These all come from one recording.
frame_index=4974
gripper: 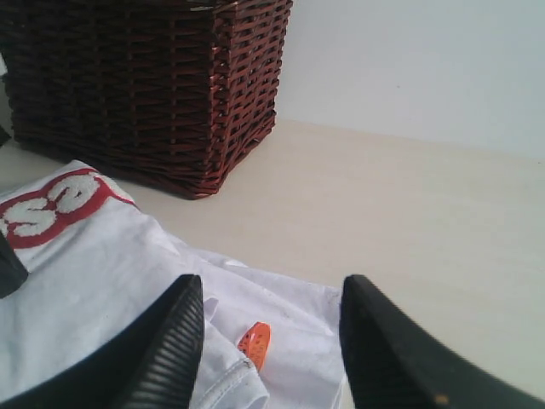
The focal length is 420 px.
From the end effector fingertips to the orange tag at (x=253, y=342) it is 0.20 m.
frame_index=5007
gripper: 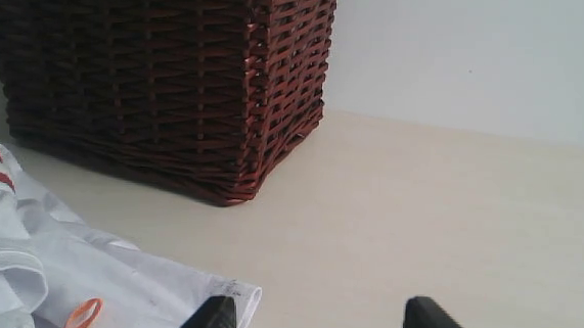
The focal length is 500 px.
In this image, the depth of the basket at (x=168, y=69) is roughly 0.41 m.
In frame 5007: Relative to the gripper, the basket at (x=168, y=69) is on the left.
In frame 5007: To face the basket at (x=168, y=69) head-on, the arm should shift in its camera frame up.
